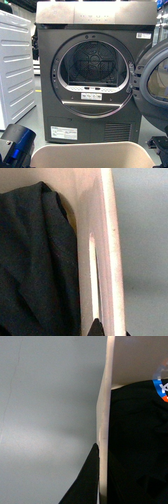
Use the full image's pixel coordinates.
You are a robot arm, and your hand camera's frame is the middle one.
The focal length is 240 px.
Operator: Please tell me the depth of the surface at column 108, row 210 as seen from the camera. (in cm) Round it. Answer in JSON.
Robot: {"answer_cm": 7}
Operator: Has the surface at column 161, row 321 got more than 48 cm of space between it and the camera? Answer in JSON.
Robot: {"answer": false}
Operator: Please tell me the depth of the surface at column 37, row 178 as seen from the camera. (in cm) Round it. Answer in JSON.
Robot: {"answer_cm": 21}
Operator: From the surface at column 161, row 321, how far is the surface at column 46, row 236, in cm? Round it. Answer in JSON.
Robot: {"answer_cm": 23}
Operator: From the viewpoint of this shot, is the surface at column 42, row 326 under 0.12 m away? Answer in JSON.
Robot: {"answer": false}
